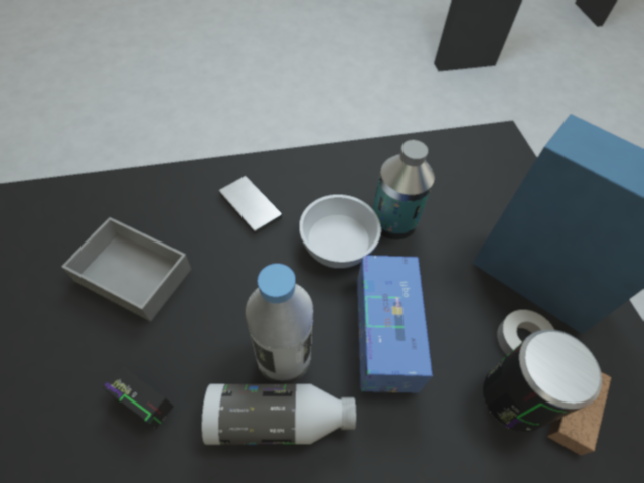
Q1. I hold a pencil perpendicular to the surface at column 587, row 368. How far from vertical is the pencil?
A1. 0°

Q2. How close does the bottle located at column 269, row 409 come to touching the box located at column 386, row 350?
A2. 1.9 cm

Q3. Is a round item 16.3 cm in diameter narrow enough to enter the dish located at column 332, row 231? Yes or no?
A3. no

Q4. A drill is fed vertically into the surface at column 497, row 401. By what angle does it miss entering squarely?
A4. 90°

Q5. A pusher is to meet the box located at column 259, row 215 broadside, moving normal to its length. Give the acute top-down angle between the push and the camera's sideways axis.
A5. 43°

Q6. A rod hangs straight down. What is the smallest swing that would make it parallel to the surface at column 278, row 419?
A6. 67°

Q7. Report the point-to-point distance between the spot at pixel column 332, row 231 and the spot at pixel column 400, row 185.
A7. 12.2 cm

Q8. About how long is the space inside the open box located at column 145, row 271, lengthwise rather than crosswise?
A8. 11.3 cm

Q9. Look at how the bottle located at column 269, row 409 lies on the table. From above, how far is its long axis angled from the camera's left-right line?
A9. 1°

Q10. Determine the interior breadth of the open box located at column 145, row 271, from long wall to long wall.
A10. 7.7 cm

